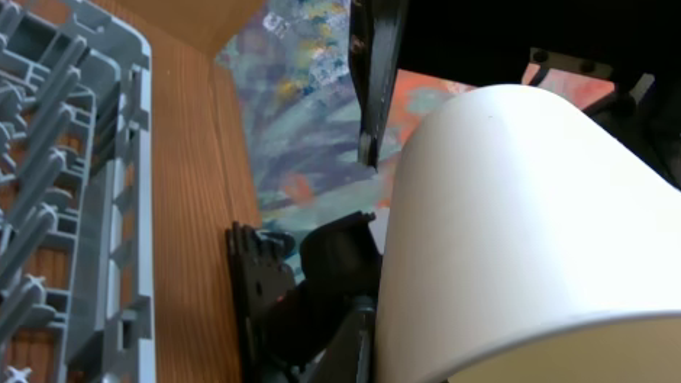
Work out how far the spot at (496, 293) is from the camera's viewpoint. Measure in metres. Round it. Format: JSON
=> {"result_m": 0.06}
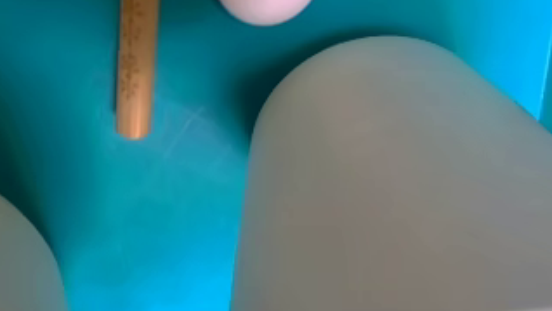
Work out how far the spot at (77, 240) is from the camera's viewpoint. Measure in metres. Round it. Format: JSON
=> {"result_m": 0.15}
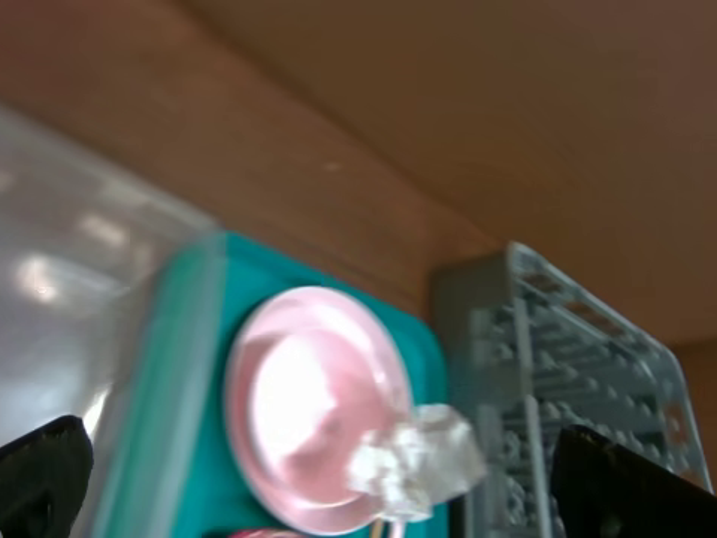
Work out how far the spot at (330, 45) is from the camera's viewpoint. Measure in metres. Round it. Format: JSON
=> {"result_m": 0.45}
